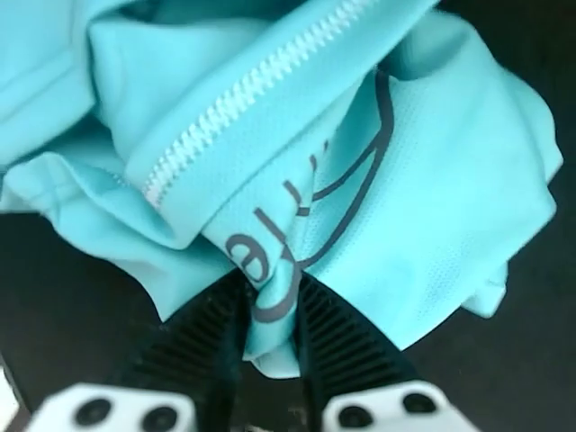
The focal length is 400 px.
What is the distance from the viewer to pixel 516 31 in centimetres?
15.7

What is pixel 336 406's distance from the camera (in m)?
0.076

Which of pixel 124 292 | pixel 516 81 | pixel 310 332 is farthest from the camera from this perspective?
pixel 124 292

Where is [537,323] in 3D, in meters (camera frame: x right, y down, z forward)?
(0.131, 0.059, 0.223)

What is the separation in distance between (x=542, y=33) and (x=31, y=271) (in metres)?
0.265

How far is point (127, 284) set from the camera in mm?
221

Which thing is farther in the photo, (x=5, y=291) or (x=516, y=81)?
(x=5, y=291)

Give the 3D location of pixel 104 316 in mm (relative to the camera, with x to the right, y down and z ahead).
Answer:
(-110, 57, 232)

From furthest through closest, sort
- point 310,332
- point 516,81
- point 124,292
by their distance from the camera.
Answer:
point 124,292
point 516,81
point 310,332

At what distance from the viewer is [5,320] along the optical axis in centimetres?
23.6

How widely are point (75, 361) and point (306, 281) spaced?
0.203 m

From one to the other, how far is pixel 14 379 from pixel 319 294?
0.810 ft

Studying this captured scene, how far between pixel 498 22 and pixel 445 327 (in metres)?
0.152

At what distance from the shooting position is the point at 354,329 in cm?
10.0

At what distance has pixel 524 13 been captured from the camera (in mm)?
154

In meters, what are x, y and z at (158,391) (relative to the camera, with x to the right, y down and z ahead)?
(-0.028, 0.035, 0.081)

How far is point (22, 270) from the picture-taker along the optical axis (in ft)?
0.715

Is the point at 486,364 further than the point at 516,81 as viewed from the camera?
Yes

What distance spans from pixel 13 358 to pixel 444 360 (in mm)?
262

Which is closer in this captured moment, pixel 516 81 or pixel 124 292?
pixel 516 81

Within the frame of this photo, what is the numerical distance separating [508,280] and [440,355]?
2.37 inches

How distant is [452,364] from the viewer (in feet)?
0.784

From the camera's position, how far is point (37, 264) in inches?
8.49
